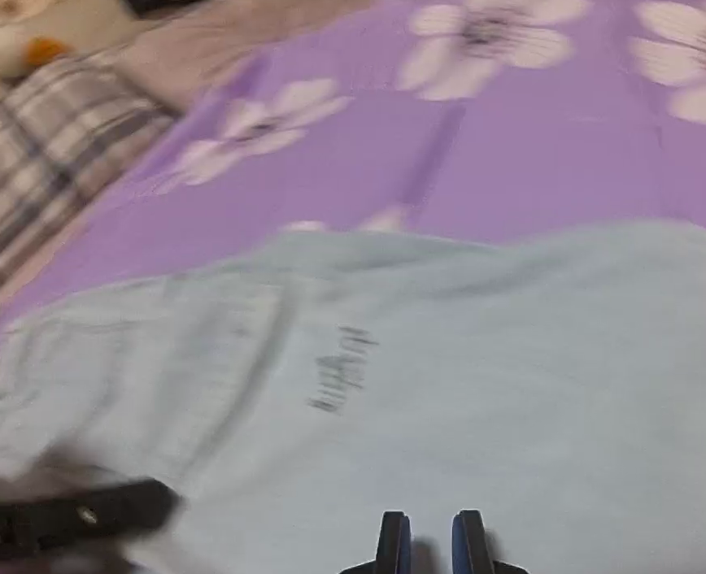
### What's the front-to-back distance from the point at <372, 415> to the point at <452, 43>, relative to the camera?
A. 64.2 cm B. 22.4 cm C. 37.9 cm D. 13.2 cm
C

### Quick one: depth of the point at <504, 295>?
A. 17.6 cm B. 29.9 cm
A

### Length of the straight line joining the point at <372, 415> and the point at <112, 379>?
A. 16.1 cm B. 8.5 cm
A

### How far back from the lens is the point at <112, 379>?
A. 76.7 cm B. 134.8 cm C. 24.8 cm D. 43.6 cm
C

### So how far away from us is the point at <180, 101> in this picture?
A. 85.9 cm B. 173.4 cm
A

